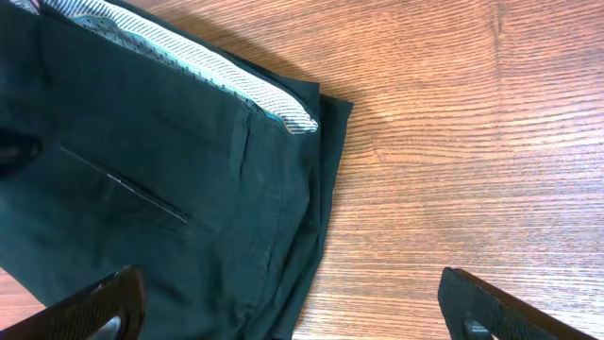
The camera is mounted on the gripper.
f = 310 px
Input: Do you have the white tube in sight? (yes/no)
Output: No.
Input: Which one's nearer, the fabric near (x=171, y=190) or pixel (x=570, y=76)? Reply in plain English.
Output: The nearer one is pixel (x=570, y=76).
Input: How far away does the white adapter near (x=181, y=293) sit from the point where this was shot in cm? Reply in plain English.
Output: The camera can't see the white adapter from here.
